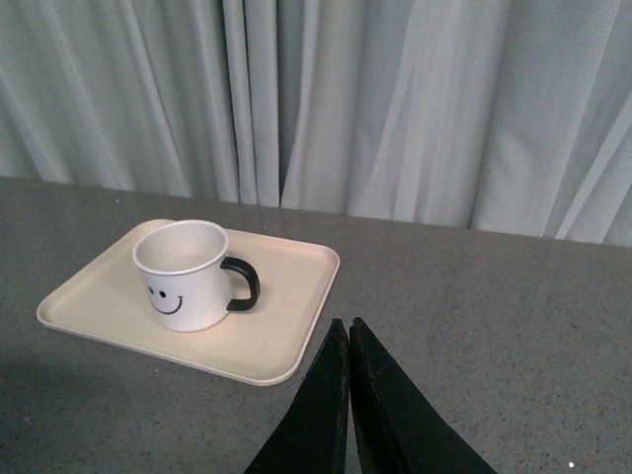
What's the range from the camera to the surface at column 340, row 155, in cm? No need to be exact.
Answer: 58 cm
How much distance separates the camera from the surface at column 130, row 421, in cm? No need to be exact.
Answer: 33 cm
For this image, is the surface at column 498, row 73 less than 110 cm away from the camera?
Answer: yes
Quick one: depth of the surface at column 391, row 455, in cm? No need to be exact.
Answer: 6 cm
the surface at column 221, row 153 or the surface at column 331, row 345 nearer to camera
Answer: the surface at column 331, row 345
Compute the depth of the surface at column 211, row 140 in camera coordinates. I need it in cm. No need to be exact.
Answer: 60 cm
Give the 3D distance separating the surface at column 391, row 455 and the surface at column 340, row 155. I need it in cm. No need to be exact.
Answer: 54 cm
